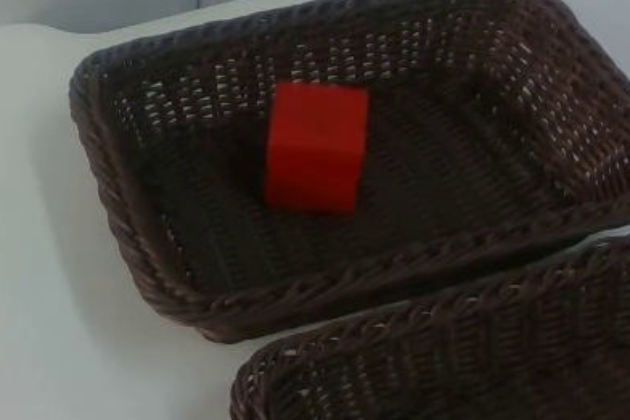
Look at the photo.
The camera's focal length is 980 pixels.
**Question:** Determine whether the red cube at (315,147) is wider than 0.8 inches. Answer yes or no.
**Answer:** Yes.

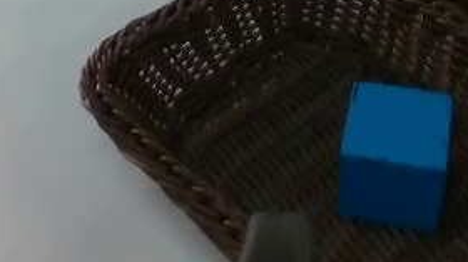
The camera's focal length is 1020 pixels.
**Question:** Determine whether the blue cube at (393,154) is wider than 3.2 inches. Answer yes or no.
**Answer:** No.

